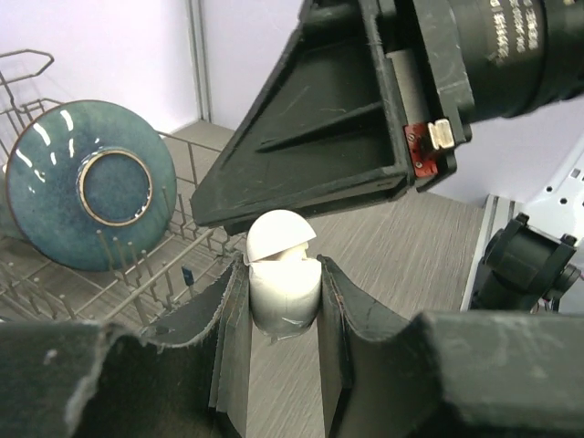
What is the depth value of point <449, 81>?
roughly 108 mm

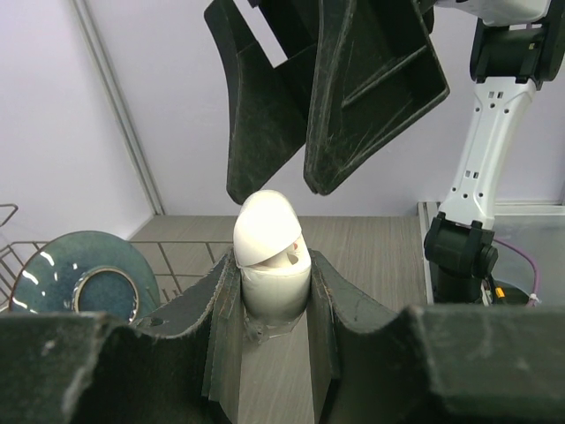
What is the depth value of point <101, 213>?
roughly 845 mm

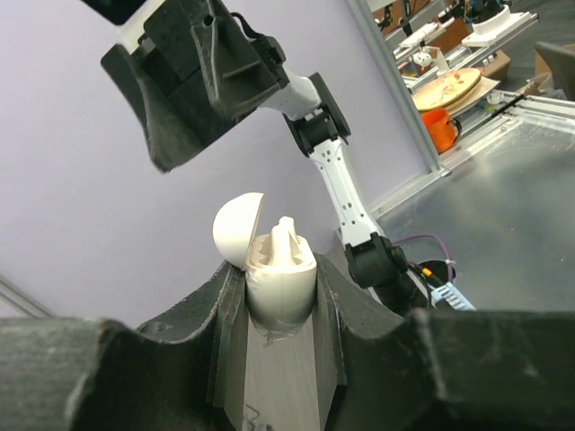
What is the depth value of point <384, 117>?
roughly 792 mm

